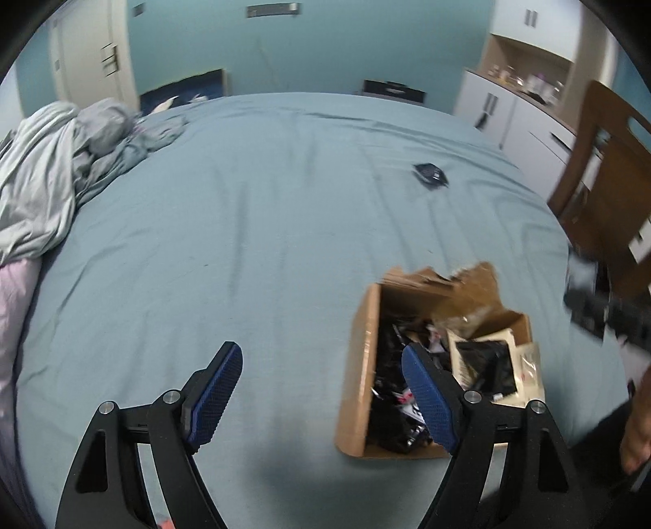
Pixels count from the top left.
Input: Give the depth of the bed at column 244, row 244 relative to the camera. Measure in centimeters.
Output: approximately 30.1cm
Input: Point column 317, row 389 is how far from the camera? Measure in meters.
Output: approximately 0.216m
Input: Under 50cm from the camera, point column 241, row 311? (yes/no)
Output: yes
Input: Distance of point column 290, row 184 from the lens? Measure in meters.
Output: approximately 0.376m
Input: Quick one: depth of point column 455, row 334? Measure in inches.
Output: approximately 7.9in
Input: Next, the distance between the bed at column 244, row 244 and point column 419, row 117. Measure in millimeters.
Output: approximately 724mm
